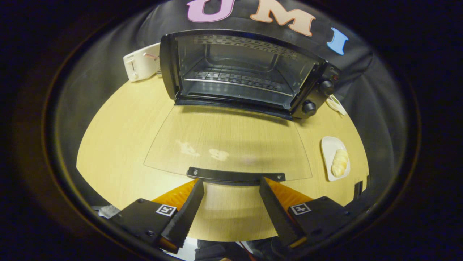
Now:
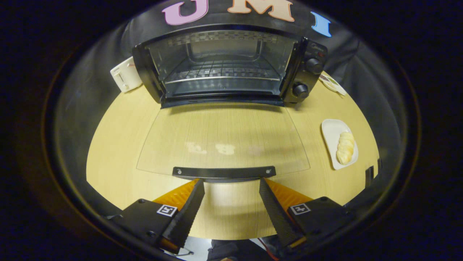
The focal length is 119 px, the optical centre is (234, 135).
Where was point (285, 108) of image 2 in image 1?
[292, 122]
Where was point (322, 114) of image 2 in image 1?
[323, 131]
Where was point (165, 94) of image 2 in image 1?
[181, 91]
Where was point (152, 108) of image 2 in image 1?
[161, 103]
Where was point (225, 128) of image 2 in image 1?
[238, 134]
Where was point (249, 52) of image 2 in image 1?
[264, 63]
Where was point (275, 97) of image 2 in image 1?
[285, 111]
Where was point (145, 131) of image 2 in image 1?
[152, 126]
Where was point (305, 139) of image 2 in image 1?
[306, 151]
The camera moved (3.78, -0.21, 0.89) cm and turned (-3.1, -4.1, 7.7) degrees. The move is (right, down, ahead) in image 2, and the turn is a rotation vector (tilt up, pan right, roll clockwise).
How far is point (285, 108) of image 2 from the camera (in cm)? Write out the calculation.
Match in image 1: (292, 122)
Lens distortion: too large to triangulate
Estimated depth ≈ 24.8 cm
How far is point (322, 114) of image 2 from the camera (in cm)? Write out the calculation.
Match in image 1: (323, 131)
Lens distortion: too large to triangulate
Estimated depth ≈ 24.8 cm
